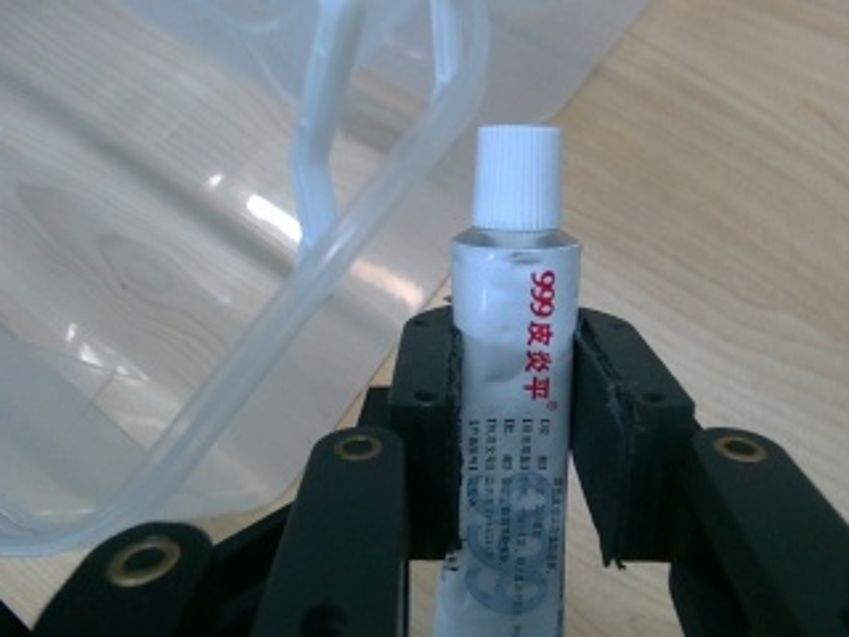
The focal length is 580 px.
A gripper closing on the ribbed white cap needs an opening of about 0.014 m.
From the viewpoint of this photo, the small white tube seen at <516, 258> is 0.087 m away.
